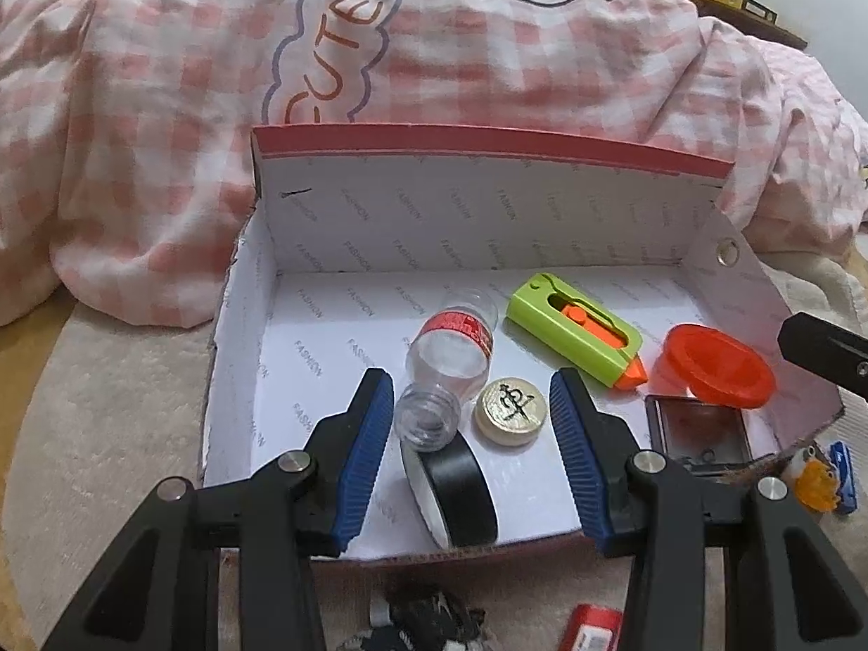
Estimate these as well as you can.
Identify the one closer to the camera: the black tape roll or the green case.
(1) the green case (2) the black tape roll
2

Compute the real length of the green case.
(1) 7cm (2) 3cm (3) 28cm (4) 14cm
1

